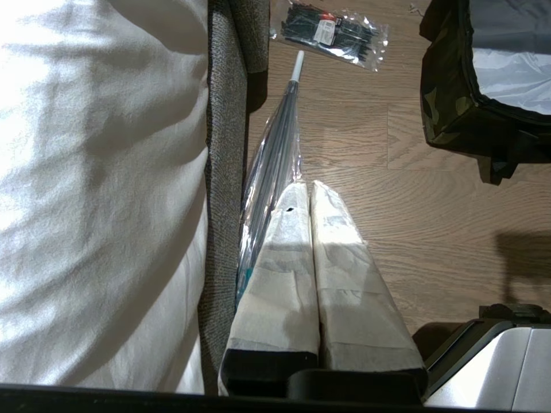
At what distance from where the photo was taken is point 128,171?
217 millimetres

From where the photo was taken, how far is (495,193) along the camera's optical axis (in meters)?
0.671

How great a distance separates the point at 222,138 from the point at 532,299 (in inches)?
23.56

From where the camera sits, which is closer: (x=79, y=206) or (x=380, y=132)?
(x=79, y=206)

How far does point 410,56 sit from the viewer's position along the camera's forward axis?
0.726m

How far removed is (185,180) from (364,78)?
544 millimetres

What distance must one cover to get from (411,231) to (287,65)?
0.397 metres

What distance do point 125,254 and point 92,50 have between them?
0.106 meters

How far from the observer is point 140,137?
0.227 metres

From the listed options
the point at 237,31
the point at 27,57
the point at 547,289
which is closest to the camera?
the point at 27,57

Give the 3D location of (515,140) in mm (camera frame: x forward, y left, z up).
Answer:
(582, -377, 104)

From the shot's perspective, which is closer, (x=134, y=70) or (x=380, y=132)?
(x=134, y=70)

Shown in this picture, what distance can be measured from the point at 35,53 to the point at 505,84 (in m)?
0.780

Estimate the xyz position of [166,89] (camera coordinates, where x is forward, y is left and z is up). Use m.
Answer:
(0.250, 0.074, 0.079)

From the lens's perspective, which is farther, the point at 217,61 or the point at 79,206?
the point at 217,61

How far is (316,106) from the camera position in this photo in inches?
28.30

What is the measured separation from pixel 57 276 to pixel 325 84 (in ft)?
2.154

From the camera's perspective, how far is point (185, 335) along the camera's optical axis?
0.280m

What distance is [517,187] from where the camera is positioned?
0.670 metres

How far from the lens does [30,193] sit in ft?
0.482

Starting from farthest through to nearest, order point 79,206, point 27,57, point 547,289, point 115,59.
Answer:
1. point 547,289
2. point 115,59
3. point 79,206
4. point 27,57

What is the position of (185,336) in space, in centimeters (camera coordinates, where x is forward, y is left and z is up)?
(28.0, 6.9, -10.0)

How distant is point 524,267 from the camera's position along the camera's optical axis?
64.7cm
